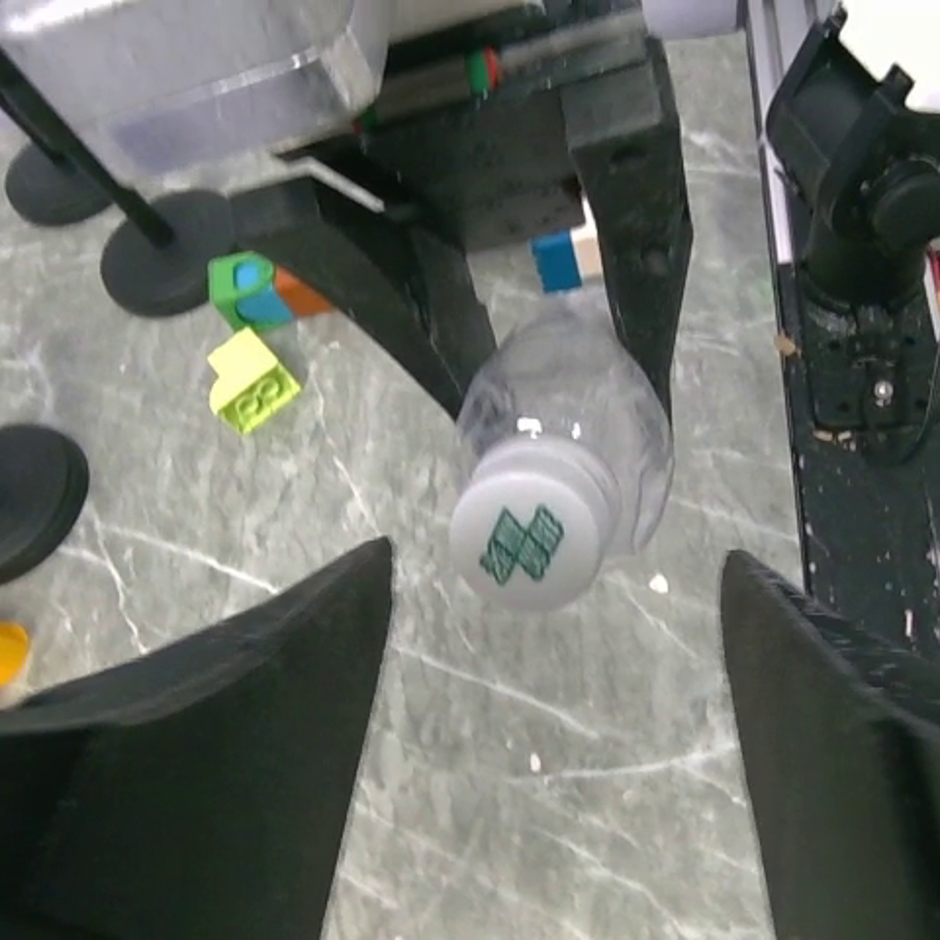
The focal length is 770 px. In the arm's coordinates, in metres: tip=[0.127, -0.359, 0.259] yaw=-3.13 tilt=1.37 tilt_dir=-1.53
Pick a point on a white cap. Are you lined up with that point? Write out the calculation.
White cap: pixel (535, 517)
Going straight down, the gripper lands at: (556, 565)
Error right in the picture ≈ -0.002 m
Error up in the picture ≈ 0.004 m
Picture right, in the arm's axes = (cos(yaw), sin(yaw)) = (cos(-3.13), sin(-3.13)) = (-1.000, -0.012)
Picture up, in the arm's axes = (-sin(yaw), cos(yaw)) = (0.012, -1.000)
Move = error right × picture right + error up × picture up = -0.002 × (-1.000, -0.012) + 0.004 × (0.012, -1.000) = (0.002, -0.004) m
New position = tip + move = (0.127, -0.359) + (0.002, -0.004) = (0.129, -0.363) m
Distance to move = √(0.002² + (-0.004)²) = 0.004 m
Lined up (within 0.02 m)? 0.004 < 0.02, so yes
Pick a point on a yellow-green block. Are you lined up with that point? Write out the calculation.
Yellow-green block: pixel (257, 386)
Going straight down, the gripper lands at: (556, 565)
Error right in the picture ≈ -0.233 m
Error up in the picture ≈ 0.207 m
Picture right, in the arm's axes = (cos(yaw), sin(yaw)) = (cos(-3.13), sin(-3.13)) = (-1.000, -0.012)
Picture up, in the arm's axes = (-sin(yaw), cos(yaw)) = (0.012, -1.000)
Move = error right × picture right + error up × picture up = -0.233 × (-1.000, -0.012) + 0.207 × (0.012, -1.000) = (0.235, -0.204) m
New position = tip + move = (0.127, -0.359) + (0.235, -0.204) = (0.362, -0.563) m
Distance to move = √(0.235² + (-0.204)²) = 0.311 m
Lined up (within 0.02 m)? 0.311 ≥ 0.02, so no
